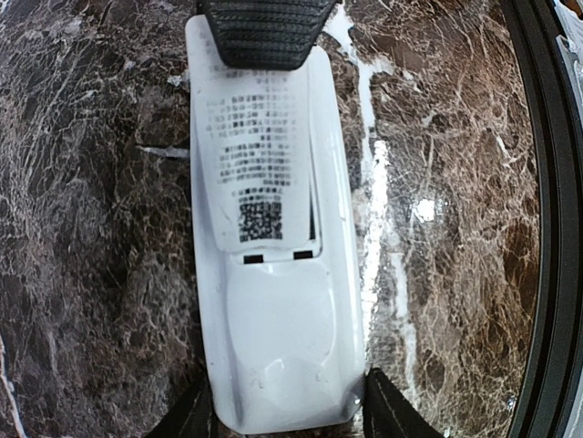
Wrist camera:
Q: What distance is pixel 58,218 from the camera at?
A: 9.9 centimeters.
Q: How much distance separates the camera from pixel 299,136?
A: I'd estimate 6.3 centimeters.
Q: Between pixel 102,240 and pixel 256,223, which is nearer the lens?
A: It looks like pixel 256,223 is nearer.
